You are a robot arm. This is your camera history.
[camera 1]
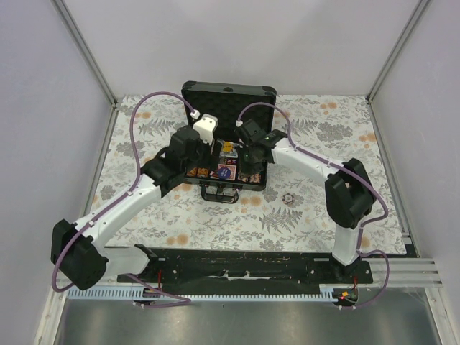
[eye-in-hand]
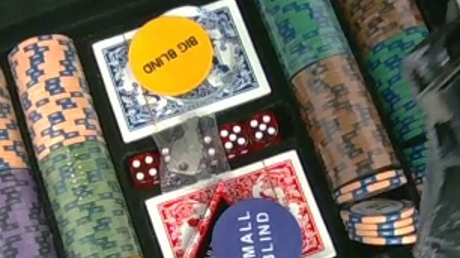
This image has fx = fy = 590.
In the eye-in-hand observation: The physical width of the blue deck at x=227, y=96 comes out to six centimetres.
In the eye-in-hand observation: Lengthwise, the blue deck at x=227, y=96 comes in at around nine centimetres.
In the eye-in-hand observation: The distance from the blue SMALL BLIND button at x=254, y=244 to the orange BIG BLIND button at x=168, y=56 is twelve centimetres.
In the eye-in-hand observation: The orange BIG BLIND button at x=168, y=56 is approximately five centimetres in width.
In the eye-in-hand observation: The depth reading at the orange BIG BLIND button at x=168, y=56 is thirty-three centimetres.
